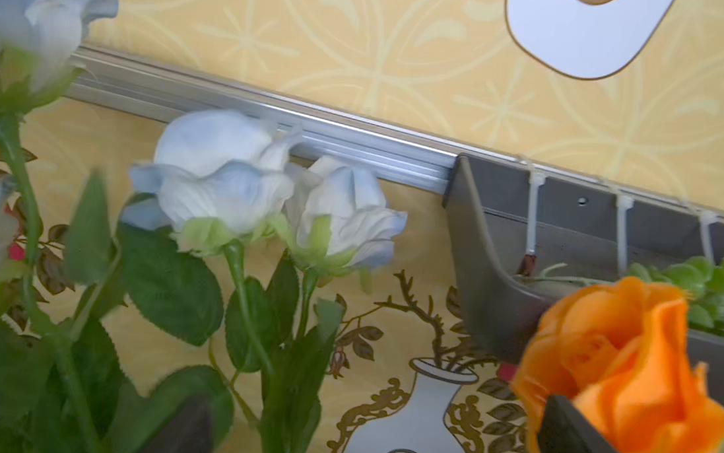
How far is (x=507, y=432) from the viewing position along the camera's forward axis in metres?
0.467

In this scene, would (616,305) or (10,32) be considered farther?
(616,305)

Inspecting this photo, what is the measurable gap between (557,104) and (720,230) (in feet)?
0.430

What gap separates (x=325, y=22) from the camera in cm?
28.2

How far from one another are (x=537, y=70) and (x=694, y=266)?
0.142 meters

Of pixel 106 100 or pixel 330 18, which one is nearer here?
pixel 330 18

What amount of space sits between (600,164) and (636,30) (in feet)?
0.295

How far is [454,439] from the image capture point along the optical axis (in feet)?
1.561

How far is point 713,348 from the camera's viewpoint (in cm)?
18.8

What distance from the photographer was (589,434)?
0.280 feet

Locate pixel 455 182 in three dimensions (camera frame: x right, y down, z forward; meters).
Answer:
(0.060, -0.028, 0.284)

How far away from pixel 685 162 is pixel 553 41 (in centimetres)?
13.5

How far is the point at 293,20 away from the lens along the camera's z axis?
11.16 inches

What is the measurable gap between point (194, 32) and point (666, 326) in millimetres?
300

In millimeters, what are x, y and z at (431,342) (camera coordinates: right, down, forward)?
(64, 95, 416)

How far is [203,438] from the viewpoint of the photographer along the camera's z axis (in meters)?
0.101

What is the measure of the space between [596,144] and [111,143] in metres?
0.365

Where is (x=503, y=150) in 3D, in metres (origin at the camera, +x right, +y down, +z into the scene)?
(0.105, -0.054, 0.320)

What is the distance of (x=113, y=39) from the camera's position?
298 mm

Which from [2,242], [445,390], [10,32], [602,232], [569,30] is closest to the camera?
[10,32]

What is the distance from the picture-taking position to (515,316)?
18.6cm

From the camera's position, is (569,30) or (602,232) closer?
(569,30)

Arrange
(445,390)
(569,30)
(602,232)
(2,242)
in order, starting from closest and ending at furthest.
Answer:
(2,242) → (569,30) → (602,232) → (445,390)
